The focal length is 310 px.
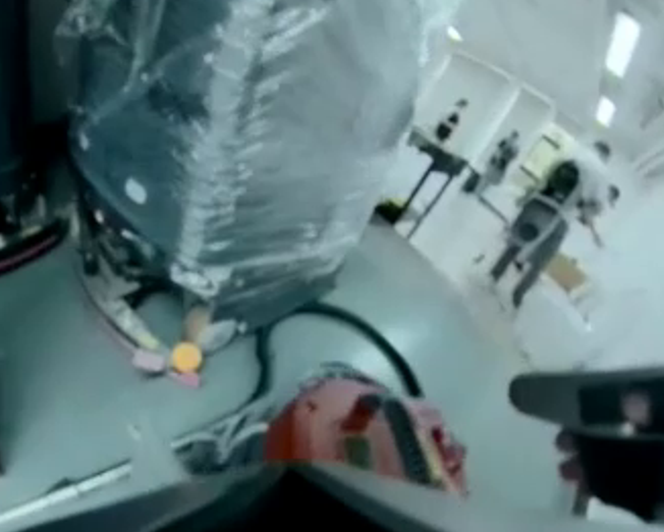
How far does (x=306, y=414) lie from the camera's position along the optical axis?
0.266 metres

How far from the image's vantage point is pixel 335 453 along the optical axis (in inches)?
9.71

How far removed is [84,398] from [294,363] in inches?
21.25

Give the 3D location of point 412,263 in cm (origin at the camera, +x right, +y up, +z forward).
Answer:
(44.3, 1.6, 170.4)

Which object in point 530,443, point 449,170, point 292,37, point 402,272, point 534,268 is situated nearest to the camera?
point 292,37

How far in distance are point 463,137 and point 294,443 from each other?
20.977 ft

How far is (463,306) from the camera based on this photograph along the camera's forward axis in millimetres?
1675

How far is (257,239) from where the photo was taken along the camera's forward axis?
561mm

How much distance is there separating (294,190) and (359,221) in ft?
1.148

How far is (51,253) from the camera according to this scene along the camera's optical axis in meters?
0.686

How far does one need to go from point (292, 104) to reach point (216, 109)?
4.17 inches

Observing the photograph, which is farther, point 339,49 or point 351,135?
point 351,135

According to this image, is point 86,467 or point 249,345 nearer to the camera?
point 86,467

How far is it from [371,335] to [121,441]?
0.830 meters

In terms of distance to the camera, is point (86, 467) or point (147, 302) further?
point (147, 302)

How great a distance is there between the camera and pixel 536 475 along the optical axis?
930mm

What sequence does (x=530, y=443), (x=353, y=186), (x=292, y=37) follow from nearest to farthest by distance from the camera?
(x=292, y=37) → (x=353, y=186) → (x=530, y=443)

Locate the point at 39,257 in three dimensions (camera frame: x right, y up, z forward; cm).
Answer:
(-83.1, 5.5, 65.2)

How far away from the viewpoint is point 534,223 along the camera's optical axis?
8.032ft

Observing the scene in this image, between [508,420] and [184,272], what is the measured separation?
132.3 centimetres

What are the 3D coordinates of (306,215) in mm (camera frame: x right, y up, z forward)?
(-50, 104, 623)

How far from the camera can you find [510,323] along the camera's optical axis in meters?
2.340

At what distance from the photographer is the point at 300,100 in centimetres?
42.4
